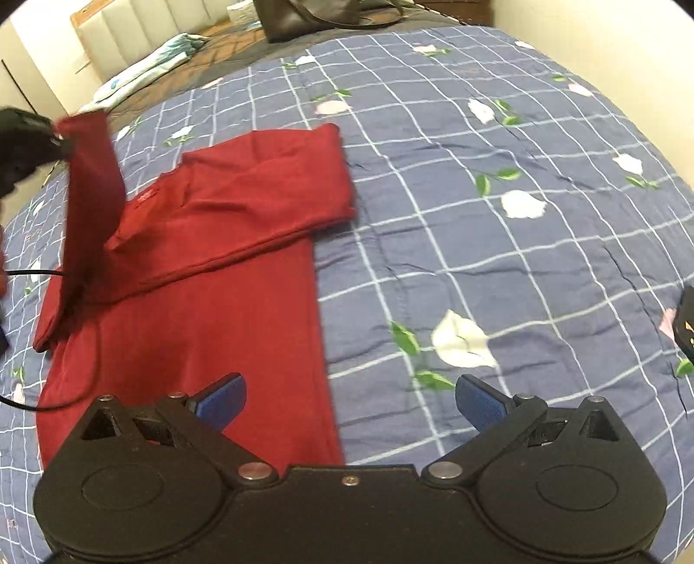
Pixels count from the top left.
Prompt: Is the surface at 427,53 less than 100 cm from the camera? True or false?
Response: true

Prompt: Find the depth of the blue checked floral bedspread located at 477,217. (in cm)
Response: ~27.0 cm

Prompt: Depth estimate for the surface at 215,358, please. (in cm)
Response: ~24.0 cm

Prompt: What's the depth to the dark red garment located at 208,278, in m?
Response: ~0.281 m

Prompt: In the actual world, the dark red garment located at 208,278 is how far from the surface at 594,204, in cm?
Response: ~39.6 cm

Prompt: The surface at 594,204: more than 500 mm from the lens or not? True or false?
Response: false

